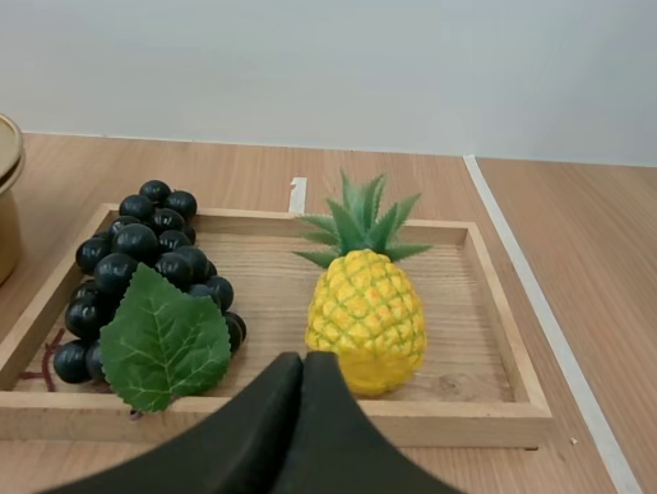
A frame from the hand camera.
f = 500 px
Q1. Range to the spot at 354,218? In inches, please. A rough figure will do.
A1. About 11 in.

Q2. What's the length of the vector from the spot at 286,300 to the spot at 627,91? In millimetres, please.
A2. About 384 mm.

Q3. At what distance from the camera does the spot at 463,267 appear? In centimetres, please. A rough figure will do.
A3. About 33 cm.

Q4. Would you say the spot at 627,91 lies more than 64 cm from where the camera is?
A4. No.

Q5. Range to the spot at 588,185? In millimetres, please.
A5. About 449 mm.

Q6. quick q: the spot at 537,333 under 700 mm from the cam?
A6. Yes.

